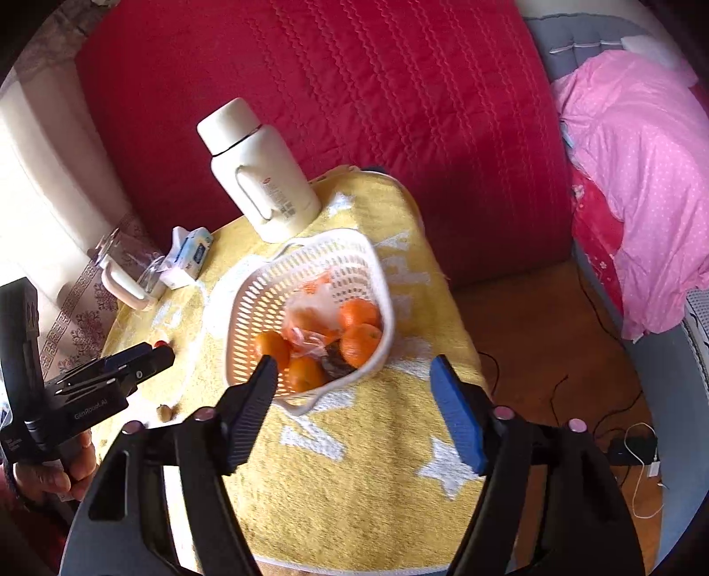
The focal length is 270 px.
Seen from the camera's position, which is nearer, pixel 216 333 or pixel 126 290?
pixel 216 333

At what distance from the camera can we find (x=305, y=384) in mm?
232

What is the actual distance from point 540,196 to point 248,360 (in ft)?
3.43

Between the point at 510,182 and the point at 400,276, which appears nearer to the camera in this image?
the point at 400,276

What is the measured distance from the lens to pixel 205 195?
0.92 m

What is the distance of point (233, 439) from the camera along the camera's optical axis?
0.231 feet

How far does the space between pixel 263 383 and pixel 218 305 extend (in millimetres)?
354

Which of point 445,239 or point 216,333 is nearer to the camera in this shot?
point 216,333

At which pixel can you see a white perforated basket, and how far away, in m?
(265, 288), 0.309 m

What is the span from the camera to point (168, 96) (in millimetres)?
648

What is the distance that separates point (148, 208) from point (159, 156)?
0.27m

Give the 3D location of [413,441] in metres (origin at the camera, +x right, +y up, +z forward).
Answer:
(0.052, -0.127, 0.199)

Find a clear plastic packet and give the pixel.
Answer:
[312, 305]

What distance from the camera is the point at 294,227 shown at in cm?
43.6

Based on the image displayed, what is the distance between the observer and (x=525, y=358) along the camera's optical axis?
790mm

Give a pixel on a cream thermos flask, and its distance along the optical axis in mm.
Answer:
(262, 173), 358 mm

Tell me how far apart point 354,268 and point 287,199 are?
0.19 meters

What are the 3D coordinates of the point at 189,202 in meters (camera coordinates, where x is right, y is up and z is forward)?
(-0.661, 0.360, 0.933)

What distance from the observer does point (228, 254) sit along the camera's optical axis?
0.50 m

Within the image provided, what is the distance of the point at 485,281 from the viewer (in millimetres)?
1040

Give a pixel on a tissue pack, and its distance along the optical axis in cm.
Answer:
(188, 257), 48.4 cm

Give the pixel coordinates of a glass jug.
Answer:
[129,273]
